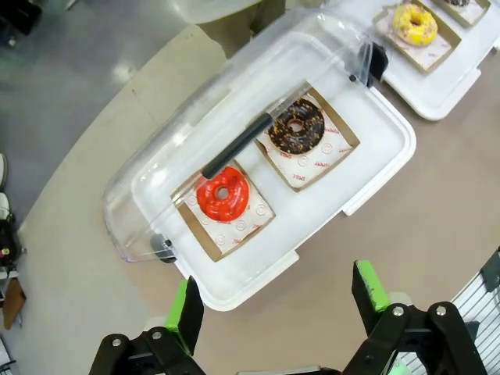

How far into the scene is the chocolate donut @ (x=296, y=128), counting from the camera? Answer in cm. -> Roughly 44 centimeters
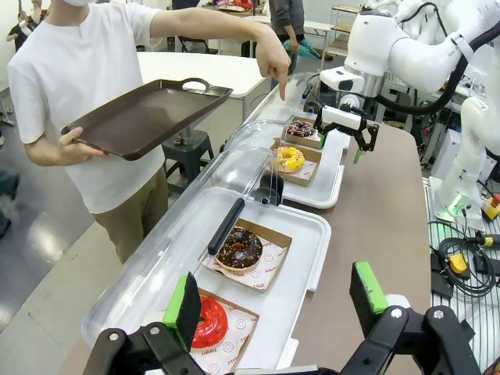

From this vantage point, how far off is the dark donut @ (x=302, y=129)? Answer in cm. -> Roughly 86 centimeters
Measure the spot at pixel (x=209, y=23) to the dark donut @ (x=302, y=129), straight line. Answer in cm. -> Roughly 43 centimeters
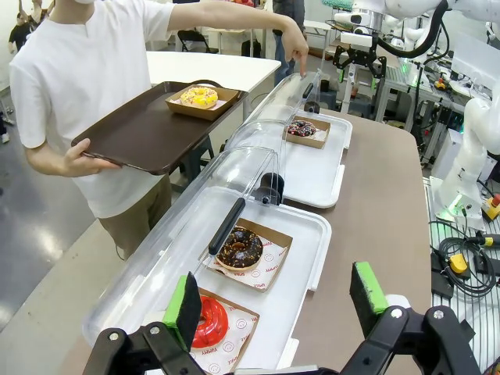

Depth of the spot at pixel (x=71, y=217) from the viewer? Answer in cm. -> Roughly 163 centimeters
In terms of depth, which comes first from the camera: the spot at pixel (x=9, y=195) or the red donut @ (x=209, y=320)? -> The red donut @ (x=209, y=320)
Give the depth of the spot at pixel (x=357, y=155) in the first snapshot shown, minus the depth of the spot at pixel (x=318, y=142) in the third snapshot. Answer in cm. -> -38 centimeters
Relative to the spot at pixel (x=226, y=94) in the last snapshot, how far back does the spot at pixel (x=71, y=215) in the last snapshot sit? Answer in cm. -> Roughly 99 centimeters
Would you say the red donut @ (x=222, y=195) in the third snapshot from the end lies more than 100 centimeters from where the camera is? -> Nope
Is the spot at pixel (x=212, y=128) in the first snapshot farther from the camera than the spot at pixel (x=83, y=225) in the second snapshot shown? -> Nope
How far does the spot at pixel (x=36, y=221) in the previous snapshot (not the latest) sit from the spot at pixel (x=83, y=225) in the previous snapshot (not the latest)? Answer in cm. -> Roughly 43 centimeters
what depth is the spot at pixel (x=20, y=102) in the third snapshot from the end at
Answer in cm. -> Roughly 194 centimeters
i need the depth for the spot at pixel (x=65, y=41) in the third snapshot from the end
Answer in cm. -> Roughly 180 centimeters
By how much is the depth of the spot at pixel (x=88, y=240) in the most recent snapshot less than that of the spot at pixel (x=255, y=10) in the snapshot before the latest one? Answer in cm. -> 177 centimeters
